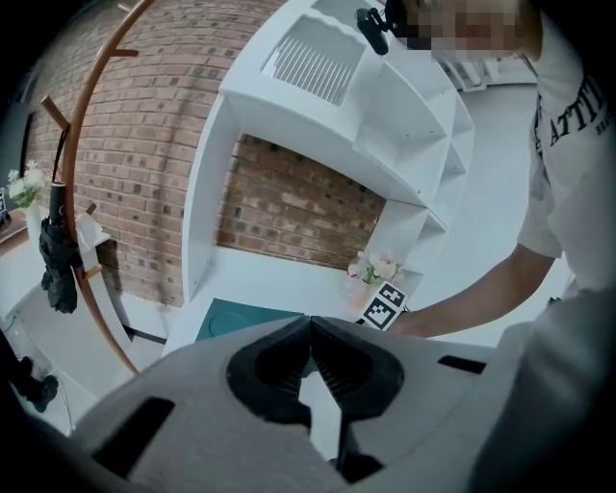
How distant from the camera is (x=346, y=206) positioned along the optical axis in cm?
69.6

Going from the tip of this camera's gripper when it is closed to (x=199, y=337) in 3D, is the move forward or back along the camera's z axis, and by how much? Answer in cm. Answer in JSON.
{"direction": "forward", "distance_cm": 10.2}

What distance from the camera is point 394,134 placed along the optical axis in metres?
0.53

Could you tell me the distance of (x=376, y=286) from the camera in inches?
22.92

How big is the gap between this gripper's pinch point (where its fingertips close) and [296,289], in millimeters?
504

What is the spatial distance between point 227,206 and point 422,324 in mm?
707

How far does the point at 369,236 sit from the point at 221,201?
2.531 ft

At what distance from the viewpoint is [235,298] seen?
427mm

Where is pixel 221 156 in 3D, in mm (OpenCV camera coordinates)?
(-235, -243, 327)

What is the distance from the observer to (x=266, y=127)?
0.32 m

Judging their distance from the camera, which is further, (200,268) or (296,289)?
(296,289)

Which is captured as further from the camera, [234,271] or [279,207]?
[279,207]

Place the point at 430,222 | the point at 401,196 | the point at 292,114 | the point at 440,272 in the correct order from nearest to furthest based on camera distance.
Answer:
the point at 292,114, the point at 401,196, the point at 430,222, the point at 440,272

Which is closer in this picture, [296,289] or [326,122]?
[326,122]

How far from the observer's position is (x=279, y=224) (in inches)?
25.00

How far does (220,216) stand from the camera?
54.4cm

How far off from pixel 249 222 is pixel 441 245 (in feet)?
3.04

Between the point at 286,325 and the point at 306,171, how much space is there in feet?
2.00

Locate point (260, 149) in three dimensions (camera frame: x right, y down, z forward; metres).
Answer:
(-0.185, -0.371, 0.490)

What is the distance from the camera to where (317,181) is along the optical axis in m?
0.61

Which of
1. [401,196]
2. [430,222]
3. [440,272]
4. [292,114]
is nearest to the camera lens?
[292,114]

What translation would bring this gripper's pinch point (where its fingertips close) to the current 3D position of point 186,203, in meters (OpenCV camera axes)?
(-0.258, -0.140, 0.132)

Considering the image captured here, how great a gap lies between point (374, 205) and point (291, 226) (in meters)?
0.47

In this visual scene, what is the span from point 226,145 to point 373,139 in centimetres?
57.4

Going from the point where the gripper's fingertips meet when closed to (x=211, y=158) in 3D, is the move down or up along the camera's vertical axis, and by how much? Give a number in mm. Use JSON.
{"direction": "up", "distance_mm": 251}

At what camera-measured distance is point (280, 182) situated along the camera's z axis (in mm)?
565

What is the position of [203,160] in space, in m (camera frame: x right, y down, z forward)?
(-0.210, -0.171, 0.231)
